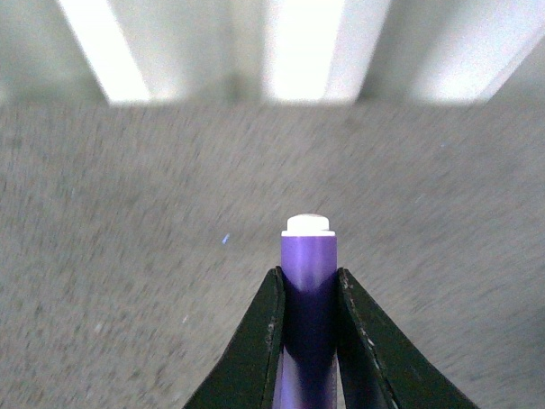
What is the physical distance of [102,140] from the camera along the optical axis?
309 millimetres

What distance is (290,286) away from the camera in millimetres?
90

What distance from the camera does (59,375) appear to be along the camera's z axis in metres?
0.22

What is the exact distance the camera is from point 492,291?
25.9cm

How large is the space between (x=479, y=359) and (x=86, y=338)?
0.26m

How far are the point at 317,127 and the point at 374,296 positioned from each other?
158mm

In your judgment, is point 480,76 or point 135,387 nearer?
point 135,387

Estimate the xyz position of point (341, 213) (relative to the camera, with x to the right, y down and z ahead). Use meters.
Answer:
(0.055, 0.007, 0.285)

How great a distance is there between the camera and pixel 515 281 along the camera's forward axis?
0.26m

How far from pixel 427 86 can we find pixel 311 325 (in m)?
0.30

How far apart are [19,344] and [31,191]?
4.62 inches

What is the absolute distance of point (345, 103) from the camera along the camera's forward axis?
1.109 feet

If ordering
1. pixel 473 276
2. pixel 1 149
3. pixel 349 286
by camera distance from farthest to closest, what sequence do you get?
pixel 1 149 → pixel 473 276 → pixel 349 286

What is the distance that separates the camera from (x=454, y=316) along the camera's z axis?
0.25 meters

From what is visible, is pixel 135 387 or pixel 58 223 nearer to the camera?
pixel 135 387

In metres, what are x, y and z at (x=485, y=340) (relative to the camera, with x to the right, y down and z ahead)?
(0.145, 0.092, 0.241)

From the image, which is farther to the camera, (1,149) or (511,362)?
(1,149)

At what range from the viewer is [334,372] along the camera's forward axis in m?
0.09

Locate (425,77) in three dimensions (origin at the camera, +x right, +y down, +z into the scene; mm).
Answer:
(136, -113, 319)

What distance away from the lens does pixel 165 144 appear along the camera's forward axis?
31.0 centimetres

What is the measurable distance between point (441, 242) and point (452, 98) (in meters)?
0.14

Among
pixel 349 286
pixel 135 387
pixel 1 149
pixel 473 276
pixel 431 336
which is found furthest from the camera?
pixel 1 149

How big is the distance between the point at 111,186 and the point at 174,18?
0.14 meters
